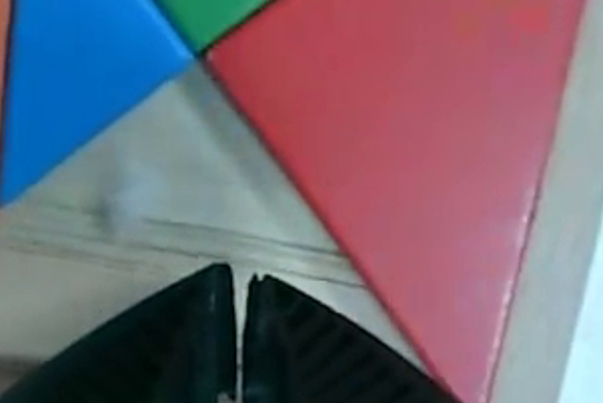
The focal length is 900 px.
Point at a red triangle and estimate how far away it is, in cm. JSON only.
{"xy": [403, 77], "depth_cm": 13.7}
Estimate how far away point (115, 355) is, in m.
0.111
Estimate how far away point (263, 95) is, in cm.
13.6
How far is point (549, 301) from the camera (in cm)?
14.6
